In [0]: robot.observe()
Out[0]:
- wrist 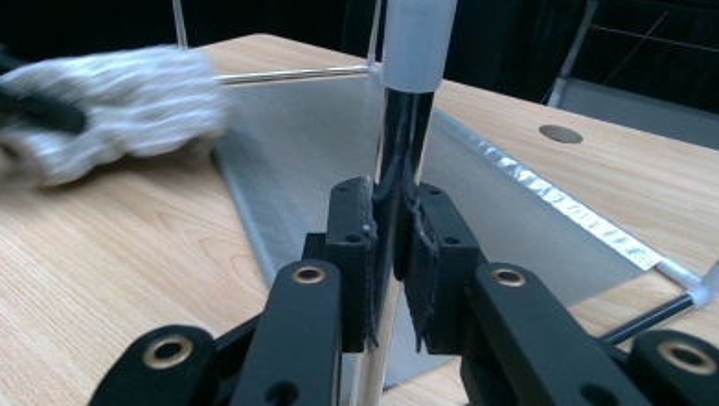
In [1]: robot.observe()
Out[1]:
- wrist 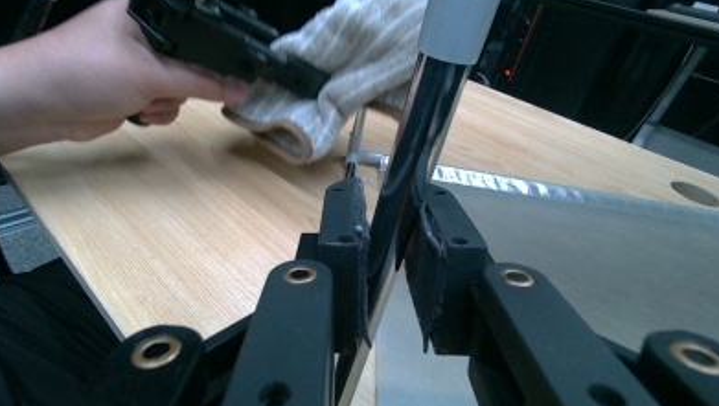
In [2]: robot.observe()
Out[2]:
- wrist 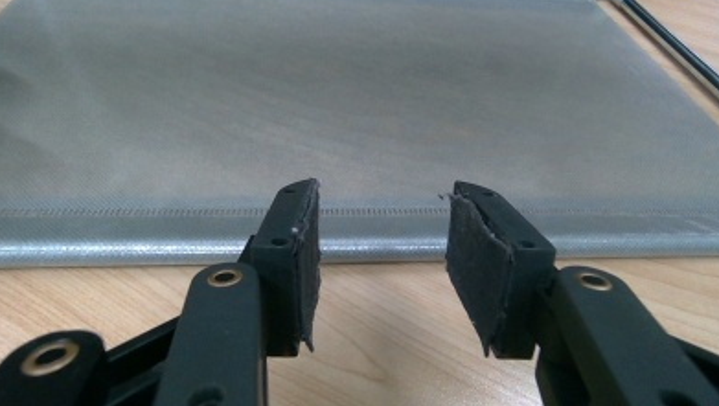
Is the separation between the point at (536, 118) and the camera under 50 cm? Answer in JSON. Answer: {"answer": true}
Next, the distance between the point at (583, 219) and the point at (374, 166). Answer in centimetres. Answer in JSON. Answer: {"answer_cm": 9.7}
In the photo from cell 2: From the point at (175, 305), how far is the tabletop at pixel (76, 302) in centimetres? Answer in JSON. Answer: {"answer_cm": 3.3}
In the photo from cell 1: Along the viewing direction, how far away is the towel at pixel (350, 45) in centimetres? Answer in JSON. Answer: {"answer_cm": 29.5}
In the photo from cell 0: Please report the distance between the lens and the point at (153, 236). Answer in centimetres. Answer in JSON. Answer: {"answer_cm": 27.5}
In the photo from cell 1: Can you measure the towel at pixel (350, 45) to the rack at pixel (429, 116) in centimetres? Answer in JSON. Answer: {"answer_cm": 23.6}
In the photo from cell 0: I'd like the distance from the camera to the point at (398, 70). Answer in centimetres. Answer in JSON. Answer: {"answer_cm": 7.9}
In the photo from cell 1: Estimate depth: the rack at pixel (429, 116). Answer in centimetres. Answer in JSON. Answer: {"answer_cm": 8.1}
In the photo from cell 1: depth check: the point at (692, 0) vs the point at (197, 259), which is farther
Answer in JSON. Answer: {"answer": "point at (692, 0)"}
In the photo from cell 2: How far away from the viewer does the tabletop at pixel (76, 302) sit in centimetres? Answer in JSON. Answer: {"answer_cm": 13.4}
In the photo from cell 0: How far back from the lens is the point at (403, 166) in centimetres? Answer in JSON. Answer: {"answer_cm": 8.8}
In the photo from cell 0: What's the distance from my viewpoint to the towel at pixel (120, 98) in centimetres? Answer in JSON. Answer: {"answer_cm": 29.1}
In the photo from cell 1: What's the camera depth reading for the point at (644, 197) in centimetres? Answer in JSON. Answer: {"answer_cm": 41.8}
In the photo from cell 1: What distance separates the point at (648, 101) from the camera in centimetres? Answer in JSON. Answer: {"answer_cm": 154.0}
